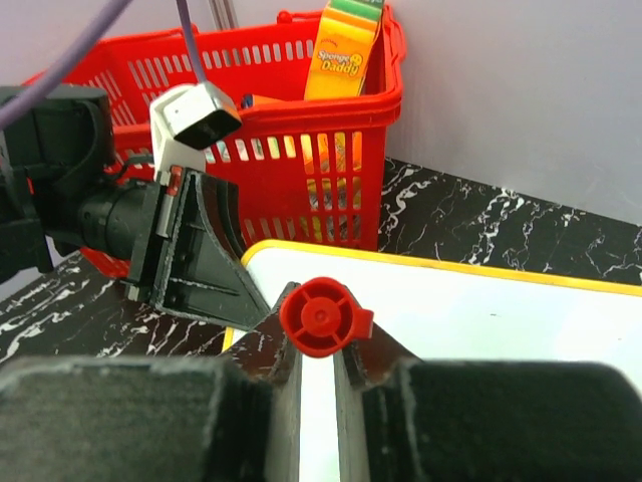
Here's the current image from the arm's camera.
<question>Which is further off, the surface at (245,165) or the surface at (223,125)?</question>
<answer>the surface at (245,165)</answer>
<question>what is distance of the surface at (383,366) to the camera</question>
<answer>around 7.6 cm</answer>
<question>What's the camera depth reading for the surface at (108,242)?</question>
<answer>around 28.2 cm</answer>
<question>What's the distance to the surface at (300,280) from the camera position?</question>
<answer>around 27.5 cm</answer>
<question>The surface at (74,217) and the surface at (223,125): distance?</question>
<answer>around 12.8 cm</answer>
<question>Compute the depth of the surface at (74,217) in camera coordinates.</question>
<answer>around 28.4 cm</answer>
